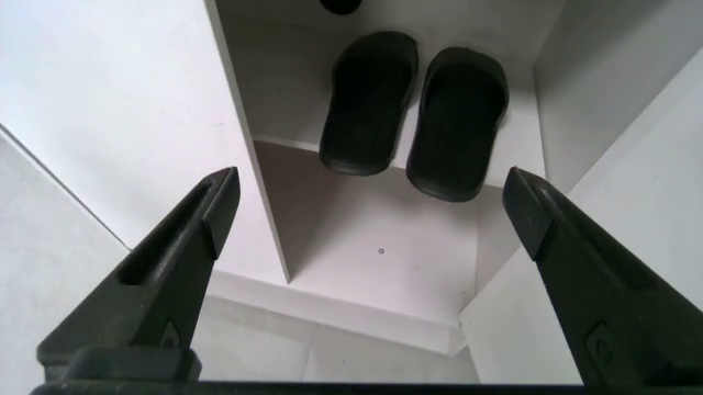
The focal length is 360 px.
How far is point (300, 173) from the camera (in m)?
0.64
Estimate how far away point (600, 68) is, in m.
0.27
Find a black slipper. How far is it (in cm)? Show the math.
Location: (377, 64)
Endpoints: (333, 95), (404, 110)
Size in the image = sqrt((404 - 333)**2 + (110 - 95)**2) = 73 px
Physical size ~ 8.0 cm
Depth = focal length * physical size / size in the image = 360 * 8.0 / 73 = 39.5 cm
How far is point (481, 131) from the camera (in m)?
0.36
